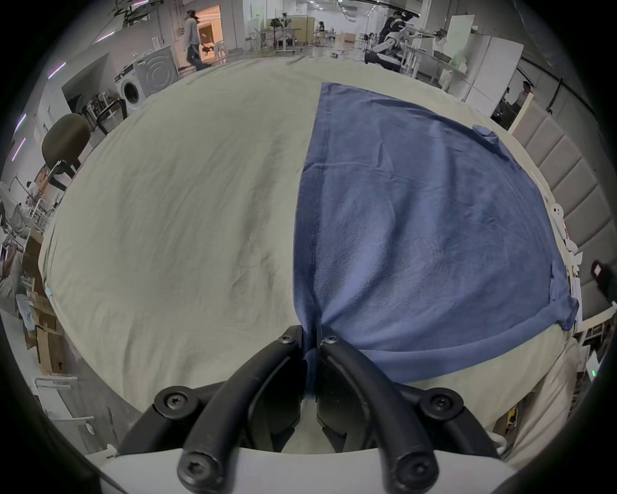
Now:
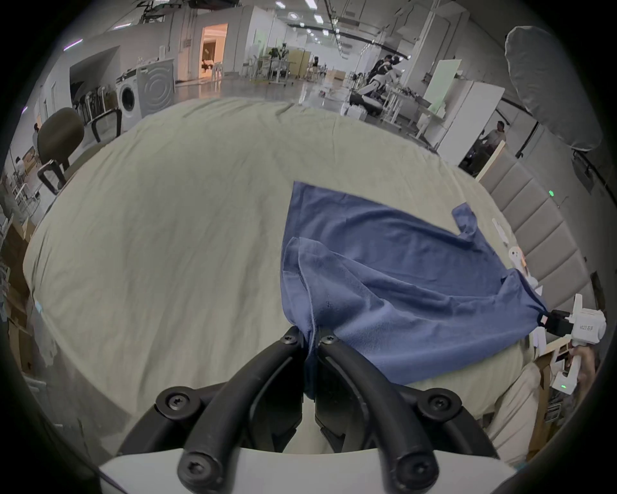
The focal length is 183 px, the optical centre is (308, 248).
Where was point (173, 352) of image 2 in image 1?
[159, 306]
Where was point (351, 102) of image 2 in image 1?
[366, 61]
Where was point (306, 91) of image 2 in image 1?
[317, 54]
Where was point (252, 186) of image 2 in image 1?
[264, 115]
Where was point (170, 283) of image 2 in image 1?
[163, 222]
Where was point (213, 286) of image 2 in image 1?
[213, 214]
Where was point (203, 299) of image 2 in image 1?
[199, 232]
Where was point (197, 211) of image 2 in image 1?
[200, 145]
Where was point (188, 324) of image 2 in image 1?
[179, 266]
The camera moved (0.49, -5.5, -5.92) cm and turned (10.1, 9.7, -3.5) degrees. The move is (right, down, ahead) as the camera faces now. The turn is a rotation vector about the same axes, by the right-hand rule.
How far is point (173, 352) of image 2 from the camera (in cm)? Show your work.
Same point in image 1: (159, 306)
Lens distortion: too large to triangulate
Depth: about 13.8 cm
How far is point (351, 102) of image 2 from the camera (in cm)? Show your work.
Same point in image 1: (366, 61)
Lens distortion: too large to triangulate
Depth: about 281.1 cm
